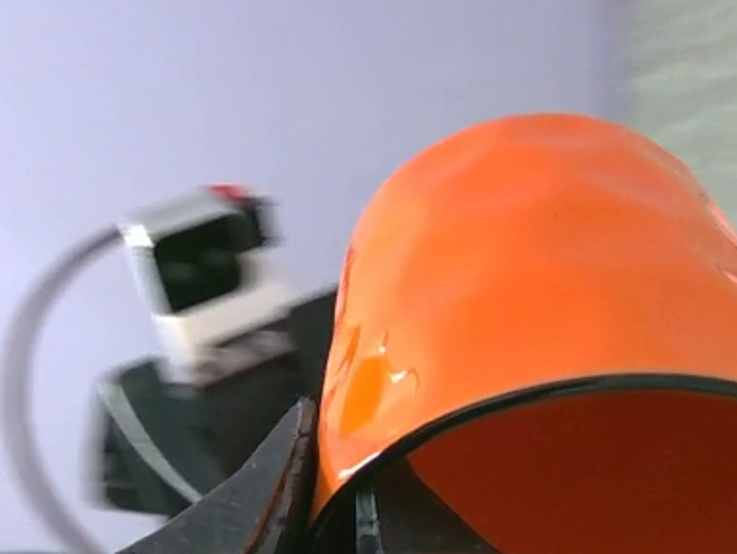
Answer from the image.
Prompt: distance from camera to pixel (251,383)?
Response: 31.1 cm from the camera.

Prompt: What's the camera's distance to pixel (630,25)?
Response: Somewhere near 92.5 cm.

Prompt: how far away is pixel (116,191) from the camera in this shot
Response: It's 83.1 cm away.

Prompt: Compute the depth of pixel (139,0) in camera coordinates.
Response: I'd say 84.3 cm.

